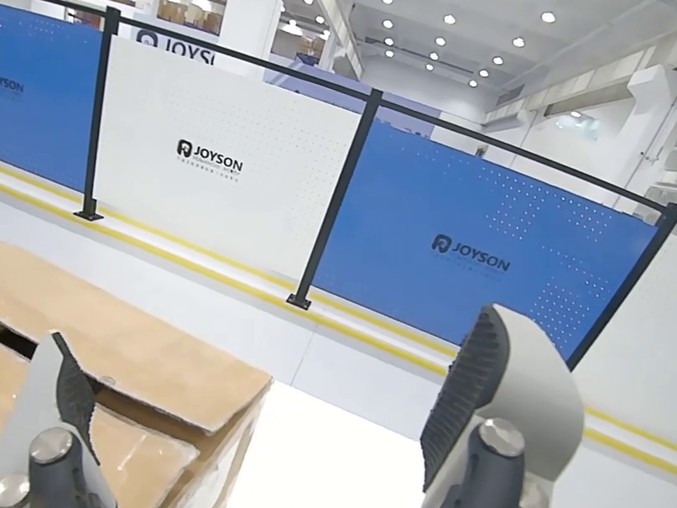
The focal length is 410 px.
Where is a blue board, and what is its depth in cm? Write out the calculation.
Position in the image: (438, 234)
Edge pixels: (343, 203), (606, 304)
Size in the image = sqrt((606 - 343)^2 + (304 - 203)^2) = 282 px
Physical size ≈ 139.9 cm
Depth = focal length * physical size / size in the image = 410 * 139.9 / 282 = 203.4 cm
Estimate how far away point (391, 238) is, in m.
2.165
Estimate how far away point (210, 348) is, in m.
0.371
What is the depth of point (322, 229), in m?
2.244
